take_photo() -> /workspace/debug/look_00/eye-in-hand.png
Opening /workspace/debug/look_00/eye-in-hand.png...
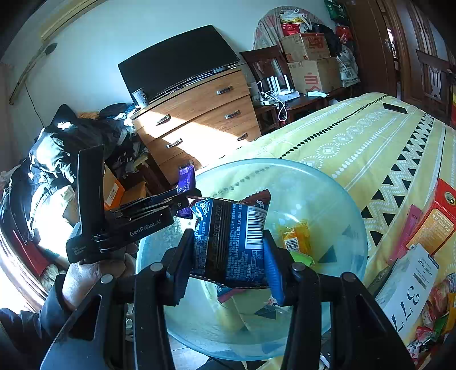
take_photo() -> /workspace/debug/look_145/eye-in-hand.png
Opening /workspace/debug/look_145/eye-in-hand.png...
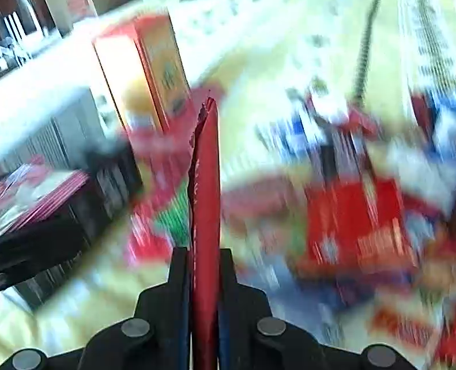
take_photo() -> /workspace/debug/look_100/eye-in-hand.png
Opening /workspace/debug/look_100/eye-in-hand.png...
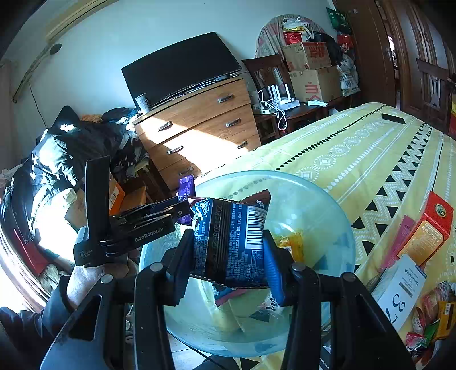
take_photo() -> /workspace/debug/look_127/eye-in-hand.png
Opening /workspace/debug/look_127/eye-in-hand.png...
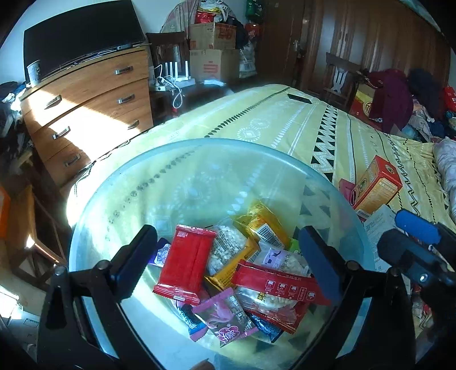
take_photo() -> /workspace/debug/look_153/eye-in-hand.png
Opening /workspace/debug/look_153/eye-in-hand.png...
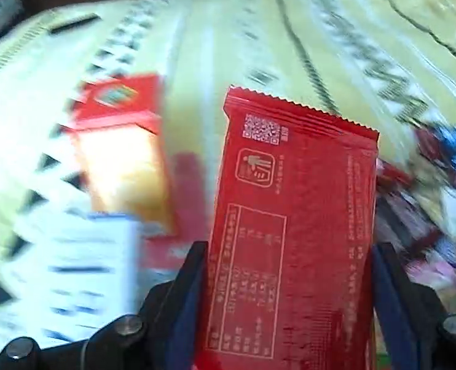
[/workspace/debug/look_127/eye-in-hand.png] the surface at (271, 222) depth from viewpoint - 275 mm
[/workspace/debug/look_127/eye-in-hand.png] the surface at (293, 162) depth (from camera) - 272 mm
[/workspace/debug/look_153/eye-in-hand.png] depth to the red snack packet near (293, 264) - 109 mm
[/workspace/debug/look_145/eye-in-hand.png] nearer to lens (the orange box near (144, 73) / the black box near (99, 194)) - the black box
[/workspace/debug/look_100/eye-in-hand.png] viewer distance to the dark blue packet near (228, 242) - 103 mm
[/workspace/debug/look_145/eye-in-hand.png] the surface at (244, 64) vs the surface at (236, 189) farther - the surface at (244, 64)
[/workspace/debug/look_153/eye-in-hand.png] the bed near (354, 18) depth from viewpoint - 867 mm
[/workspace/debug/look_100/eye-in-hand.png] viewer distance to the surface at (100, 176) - 134 mm
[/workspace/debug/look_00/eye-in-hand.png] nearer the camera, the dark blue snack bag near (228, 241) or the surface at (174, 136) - the dark blue snack bag near (228, 241)
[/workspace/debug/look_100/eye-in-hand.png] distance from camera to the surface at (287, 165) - 551 mm
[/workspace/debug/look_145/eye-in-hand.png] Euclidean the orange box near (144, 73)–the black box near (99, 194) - 154 mm
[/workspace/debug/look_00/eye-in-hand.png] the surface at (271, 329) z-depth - 201 mm
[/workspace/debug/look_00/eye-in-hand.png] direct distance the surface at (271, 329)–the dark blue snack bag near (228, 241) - 223 mm
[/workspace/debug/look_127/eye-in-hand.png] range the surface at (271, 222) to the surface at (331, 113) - 938 mm
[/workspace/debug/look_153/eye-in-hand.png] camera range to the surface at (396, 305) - 84 mm
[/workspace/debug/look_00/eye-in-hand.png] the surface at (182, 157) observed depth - 1120 mm
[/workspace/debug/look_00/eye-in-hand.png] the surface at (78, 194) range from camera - 113 mm
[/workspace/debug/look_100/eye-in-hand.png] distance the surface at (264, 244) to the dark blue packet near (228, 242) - 22 mm
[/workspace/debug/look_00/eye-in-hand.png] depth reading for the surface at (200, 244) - 104 mm
